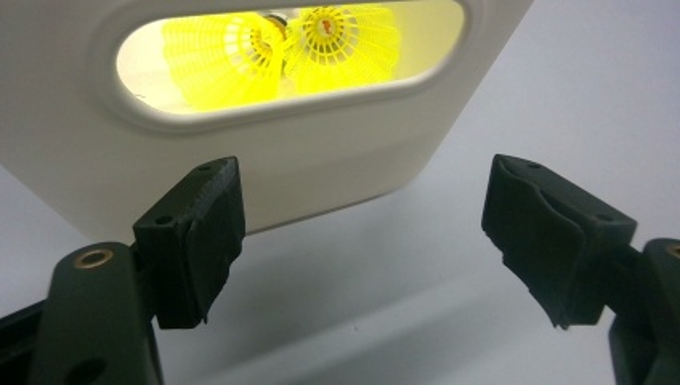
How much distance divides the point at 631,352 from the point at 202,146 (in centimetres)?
10.7

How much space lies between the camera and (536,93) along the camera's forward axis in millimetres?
262

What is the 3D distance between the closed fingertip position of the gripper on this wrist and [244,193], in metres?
0.046

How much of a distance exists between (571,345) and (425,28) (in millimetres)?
163

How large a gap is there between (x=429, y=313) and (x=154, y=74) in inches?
7.93

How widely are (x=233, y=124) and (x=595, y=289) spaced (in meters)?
0.095

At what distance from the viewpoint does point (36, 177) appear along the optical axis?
90mm

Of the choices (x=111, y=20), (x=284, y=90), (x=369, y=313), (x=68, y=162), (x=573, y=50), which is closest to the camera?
(x=111, y=20)

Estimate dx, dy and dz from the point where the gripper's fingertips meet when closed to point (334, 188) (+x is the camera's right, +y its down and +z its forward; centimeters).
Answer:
(-0.7, 0.3, 4.5)

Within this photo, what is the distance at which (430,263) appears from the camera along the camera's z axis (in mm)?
168

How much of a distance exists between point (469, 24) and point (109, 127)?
9.5cm

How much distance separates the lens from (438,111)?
0.131 metres

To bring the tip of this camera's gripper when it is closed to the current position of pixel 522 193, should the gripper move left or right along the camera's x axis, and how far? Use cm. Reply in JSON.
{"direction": "right", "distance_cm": 4.1}

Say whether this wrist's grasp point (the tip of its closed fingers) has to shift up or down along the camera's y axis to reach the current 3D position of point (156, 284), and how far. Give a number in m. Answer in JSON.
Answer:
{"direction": "down", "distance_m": 0.023}

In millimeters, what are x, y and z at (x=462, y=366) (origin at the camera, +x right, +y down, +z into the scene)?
(51, 73, 146)

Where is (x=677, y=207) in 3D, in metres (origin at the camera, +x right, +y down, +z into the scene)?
(0.211, 0.009, 0.217)

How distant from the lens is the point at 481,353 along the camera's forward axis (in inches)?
5.90

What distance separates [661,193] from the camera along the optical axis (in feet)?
0.728

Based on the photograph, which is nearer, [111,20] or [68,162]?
[111,20]

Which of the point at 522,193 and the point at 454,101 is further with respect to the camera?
the point at 454,101

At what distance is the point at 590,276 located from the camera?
0.073 metres

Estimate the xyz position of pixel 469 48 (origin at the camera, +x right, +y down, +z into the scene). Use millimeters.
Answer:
(39, -44, 105)

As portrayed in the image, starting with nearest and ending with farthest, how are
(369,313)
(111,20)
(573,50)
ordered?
(111,20)
(369,313)
(573,50)

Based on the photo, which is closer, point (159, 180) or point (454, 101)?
point (159, 180)

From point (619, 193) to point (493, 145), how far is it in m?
0.083

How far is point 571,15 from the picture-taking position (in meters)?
0.349

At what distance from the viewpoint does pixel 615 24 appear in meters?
0.353
